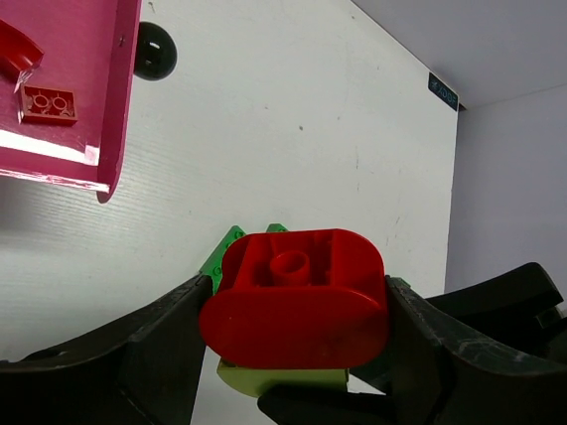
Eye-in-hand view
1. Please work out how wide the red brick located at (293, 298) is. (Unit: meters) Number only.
0.055
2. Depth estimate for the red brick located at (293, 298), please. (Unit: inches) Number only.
4.5
